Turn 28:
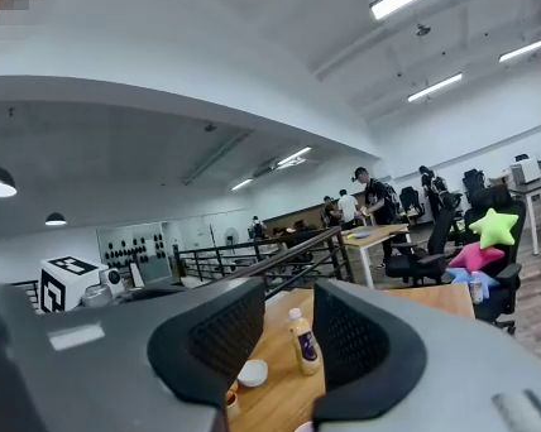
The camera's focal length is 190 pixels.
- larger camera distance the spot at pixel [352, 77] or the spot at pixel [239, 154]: The spot at pixel [239, 154]
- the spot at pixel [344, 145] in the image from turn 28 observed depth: 9.6 ft
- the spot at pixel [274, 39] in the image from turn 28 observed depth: 6.7 ft
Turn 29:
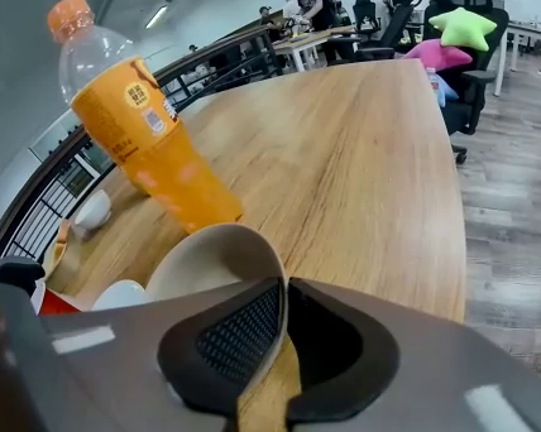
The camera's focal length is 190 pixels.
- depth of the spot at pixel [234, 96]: 2.1 ft
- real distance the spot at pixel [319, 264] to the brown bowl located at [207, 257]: 0.3 ft
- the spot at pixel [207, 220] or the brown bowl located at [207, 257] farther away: The spot at pixel [207, 220]
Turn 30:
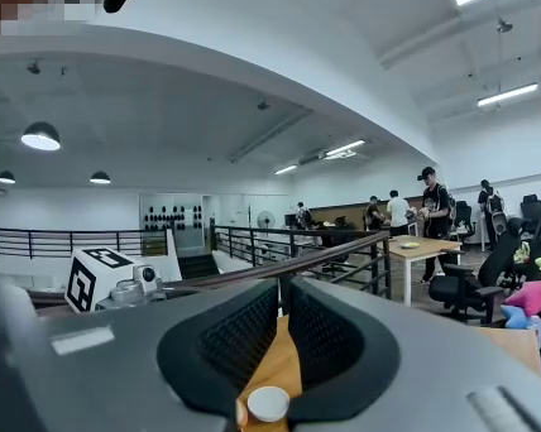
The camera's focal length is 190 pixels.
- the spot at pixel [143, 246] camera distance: 20.3 ft
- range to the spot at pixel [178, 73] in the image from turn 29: 2.8 ft
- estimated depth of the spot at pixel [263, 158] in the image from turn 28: 20.4 ft
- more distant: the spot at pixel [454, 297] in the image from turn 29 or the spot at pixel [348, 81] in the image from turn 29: The spot at pixel [348, 81] in the image from turn 29
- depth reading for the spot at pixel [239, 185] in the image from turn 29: 0.9 ft
